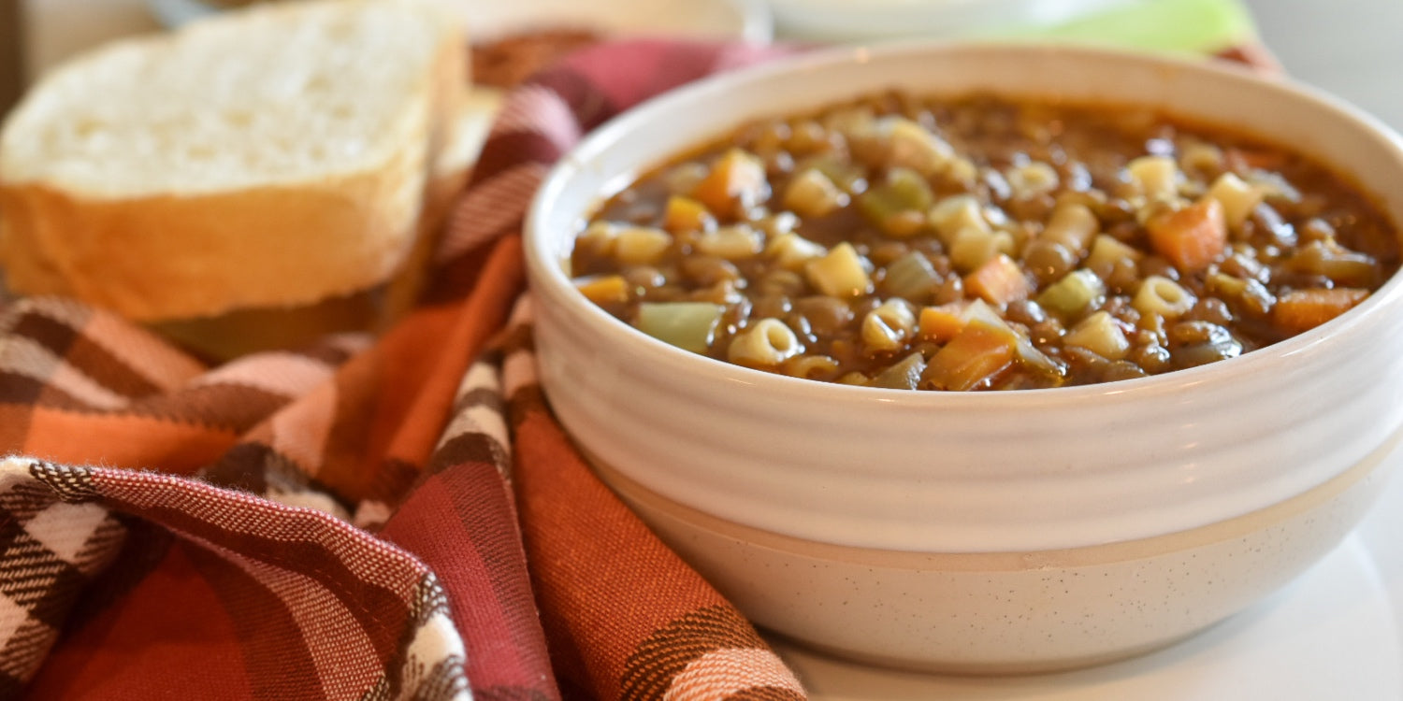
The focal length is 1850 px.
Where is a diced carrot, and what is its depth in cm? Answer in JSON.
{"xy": [970, 358], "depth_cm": 28.3}
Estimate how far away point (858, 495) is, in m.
0.266
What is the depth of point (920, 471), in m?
0.261
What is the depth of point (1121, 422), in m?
0.257
